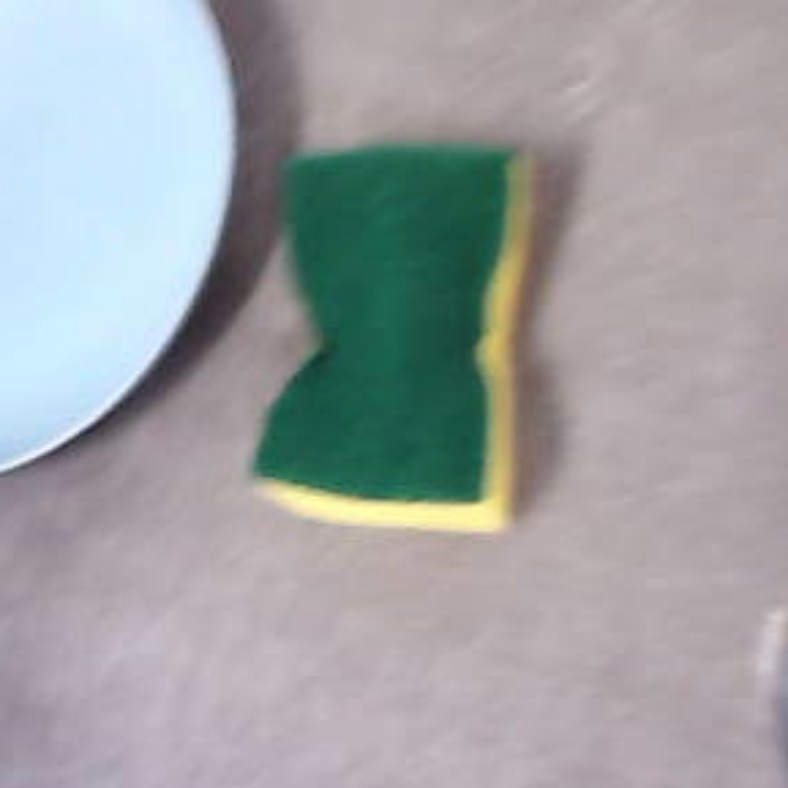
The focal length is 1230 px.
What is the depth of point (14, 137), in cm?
42.2
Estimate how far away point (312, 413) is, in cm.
33.4
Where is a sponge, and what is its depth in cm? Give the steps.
Location: (391, 429)
Endpoints: (381, 526), (403, 144)
Span in the image = sqrt((403 - 381)^2 + (526 - 144)^2) = 383 px
Real span: about 10.5 cm
Distance = focal length * real span / span in the image = 1230 * 10.5 / 383 = 33.7 cm
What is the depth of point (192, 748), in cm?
35.2
